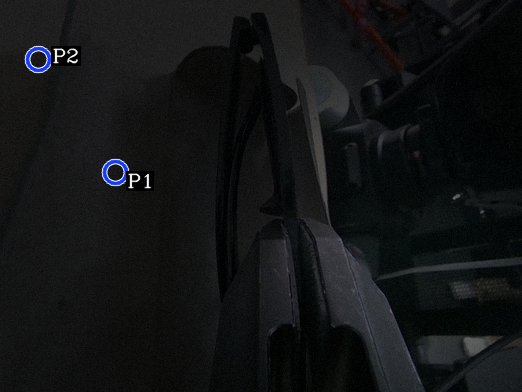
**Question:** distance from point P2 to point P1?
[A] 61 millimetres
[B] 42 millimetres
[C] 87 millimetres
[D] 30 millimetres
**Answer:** B

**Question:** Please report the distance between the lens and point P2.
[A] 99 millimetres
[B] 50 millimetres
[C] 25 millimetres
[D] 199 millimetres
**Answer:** A

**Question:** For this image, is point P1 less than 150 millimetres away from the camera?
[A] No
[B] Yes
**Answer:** B

